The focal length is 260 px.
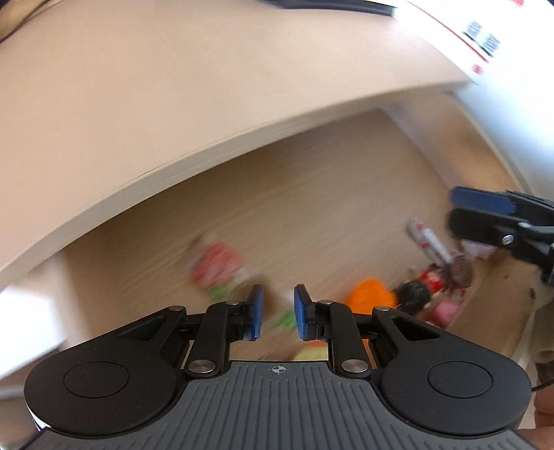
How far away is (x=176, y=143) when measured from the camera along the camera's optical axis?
0.12 m

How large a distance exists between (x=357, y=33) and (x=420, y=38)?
13.6 cm

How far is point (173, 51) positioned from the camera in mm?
154

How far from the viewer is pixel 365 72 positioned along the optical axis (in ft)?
0.57

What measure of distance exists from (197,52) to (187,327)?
0.611ft

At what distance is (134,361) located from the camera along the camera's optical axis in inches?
2.39

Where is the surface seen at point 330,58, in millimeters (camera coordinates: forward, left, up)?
(173, -45, 142)

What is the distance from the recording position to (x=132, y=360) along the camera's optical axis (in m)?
0.06

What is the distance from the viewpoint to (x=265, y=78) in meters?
0.15

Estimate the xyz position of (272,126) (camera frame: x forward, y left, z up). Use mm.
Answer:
(137, 2, 60)

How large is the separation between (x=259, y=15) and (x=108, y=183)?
0.22 metres

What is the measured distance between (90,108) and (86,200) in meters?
0.08

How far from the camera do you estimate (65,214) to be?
0.10 metres

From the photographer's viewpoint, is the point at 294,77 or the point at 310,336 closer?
the point at 310,336

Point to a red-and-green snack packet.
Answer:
[218,267]

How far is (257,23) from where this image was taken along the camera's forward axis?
183mm

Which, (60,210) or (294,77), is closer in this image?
(60,210)

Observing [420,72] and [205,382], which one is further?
[420,72]
